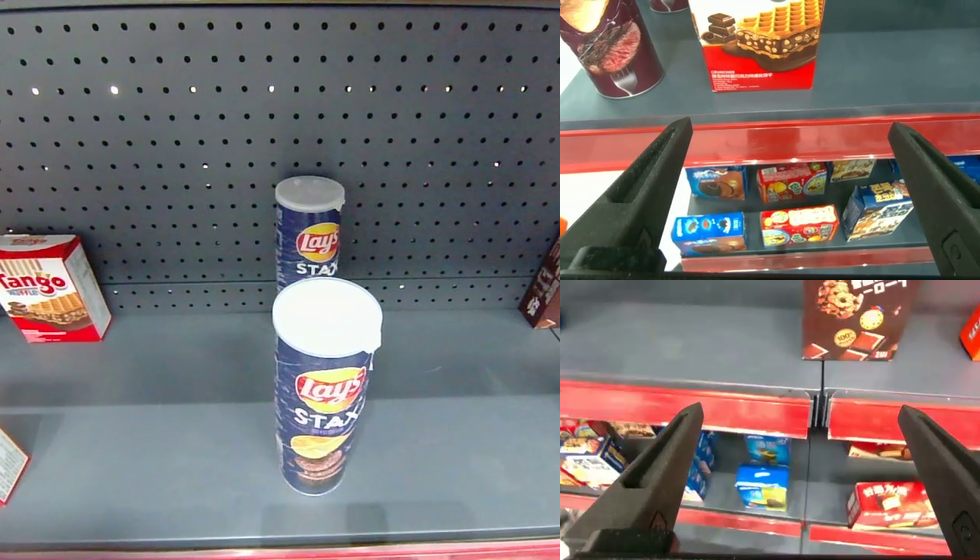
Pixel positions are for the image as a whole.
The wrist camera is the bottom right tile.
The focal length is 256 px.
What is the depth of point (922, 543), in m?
0.523
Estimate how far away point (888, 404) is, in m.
0.221
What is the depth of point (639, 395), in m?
0.254
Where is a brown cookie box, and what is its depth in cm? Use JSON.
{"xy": [852, 319], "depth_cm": 21.8}
